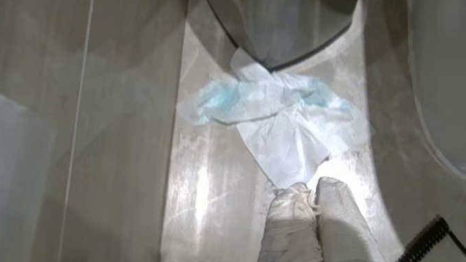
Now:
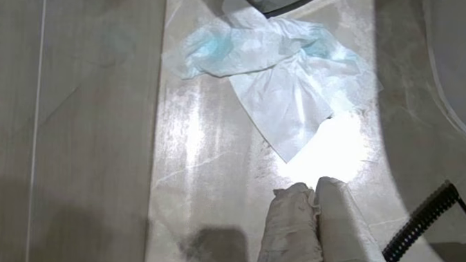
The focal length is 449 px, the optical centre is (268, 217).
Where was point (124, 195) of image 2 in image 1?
[140, 228]
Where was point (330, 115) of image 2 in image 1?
[327, 156]
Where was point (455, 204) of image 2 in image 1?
[447, 237]
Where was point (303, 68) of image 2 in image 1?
[303, 115]
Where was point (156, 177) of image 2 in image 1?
[168, 214]
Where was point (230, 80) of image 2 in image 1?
[237, 127]
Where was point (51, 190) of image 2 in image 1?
[80, 213]
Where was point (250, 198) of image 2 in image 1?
[255, 232]
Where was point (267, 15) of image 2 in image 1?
[271, 70]
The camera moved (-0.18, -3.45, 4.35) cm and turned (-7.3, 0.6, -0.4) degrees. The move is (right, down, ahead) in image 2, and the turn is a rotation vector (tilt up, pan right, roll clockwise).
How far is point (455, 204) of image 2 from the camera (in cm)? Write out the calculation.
Match in image 1: (447, 237)
Lens distortion: small
Corrected for the turn = (447, 237) rotated by (7.3, -0.6, 0.4) degrees = (442, 181)
Shift in y = 181 - 204 = -23 px
Pixels from centre = 181 - 217 = -36 px
Depth = (focal length * move down - pixels from centre * move ahead) / shift = (449 * (-3.45) - (-36) * 4.35) / (-23) = (-1549.05 - (-156.6)) / (-23) = -1392.45 / (-23) = 60.5 cm
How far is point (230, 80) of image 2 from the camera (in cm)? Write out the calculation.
Match in image 1: (237, 127)
Lens distortion: small
Corrected for the turn = (237, 127) rotated by (7.3, -0.6, 0.4) degrees = (232, 65)
Shift in y = 65 - 80 = -15 px
Pixels from centre = 65 - 217 = -152 px
Depth = (focal length * move down - pixels from centre * move ahead) / shift = (449 * (-3.45) - (-152) * 4.35) / (-15) = (-1549.05 - (-661.2)) / (-15) = -887.85 / (-15) = 59.2 cm
